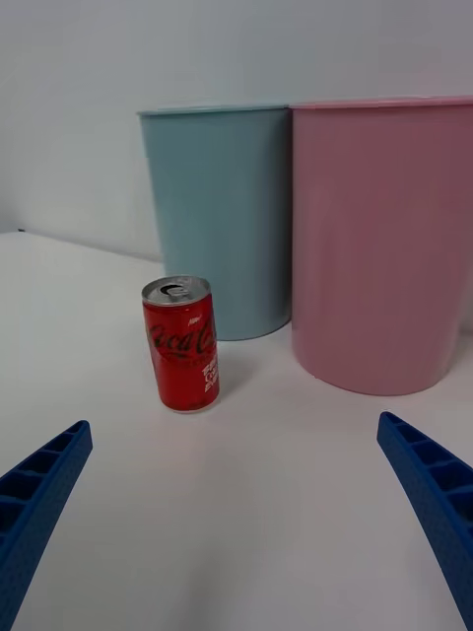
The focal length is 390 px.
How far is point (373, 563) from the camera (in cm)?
21.1
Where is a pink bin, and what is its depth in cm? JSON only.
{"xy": [383, 222], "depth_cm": 25.7}
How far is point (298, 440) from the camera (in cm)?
29.2
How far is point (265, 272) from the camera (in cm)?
38.6
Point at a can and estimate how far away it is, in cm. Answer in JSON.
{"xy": [179, 320], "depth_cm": 27.6}
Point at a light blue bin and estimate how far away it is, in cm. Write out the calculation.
Location: (222, 198)
Endpoints: (215, 108), (219, 338)
Apparent size = sqrt((219 - 215)^2 + (338 - 108)^2) = 230 px
True size: about 21.6 cm
Distance = focal length * true size / apparent size = 390 * 21.6 / 230 = 36.6 cm
